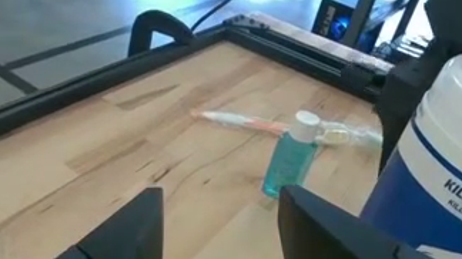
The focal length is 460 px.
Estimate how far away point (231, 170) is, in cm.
47.3
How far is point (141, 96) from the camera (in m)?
0.563
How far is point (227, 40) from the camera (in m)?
0.759
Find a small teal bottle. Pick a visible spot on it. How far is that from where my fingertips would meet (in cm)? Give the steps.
Where the fingertips would meet: at (226, 204), depth: about 11.0 cm
Small teal bottle: at (297, 147), depth: about 40.7 cm
Ahead = object depth - fingertip depth = 40.7 - 11.0 = 29.7 cm
Right of the fingertips: about 9.0 cm
Down from the fingertips: about 0.2 cm
Straight-line distance = sqrt(ahead^2 + right^2 + down^2) = sqrt(29.7^2 + 9.0^2 + 0.2^2) = 31.0 cm
